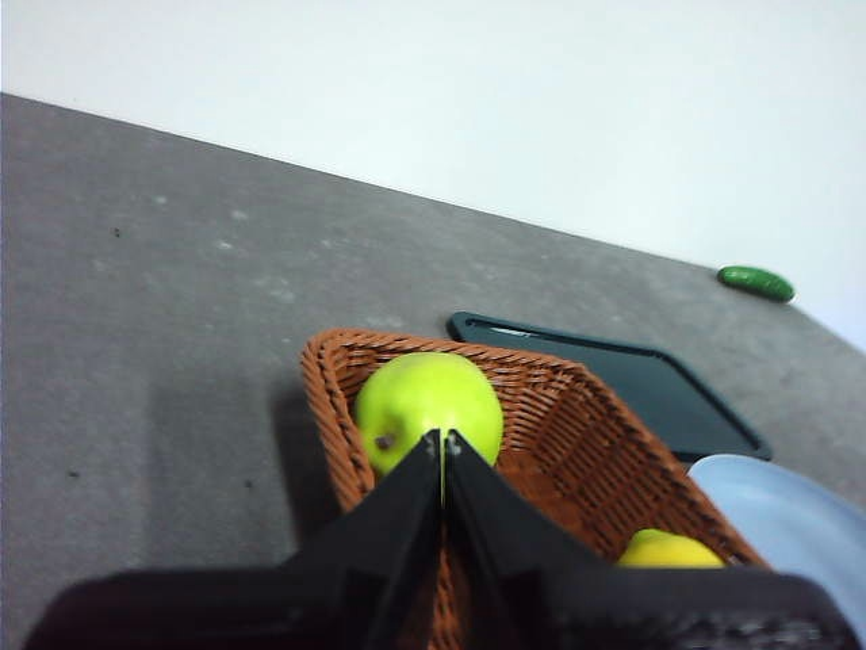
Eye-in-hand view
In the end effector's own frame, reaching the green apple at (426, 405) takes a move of 0.007 m left, 0.053 m down and 0.120 m forward.
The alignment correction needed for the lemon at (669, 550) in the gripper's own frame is 0.095 m right and 0.108 m down.
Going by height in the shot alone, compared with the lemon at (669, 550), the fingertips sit higher.
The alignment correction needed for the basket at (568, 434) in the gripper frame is 0.077 m right and 0.122 m down.
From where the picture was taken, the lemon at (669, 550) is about 0.261 m away.
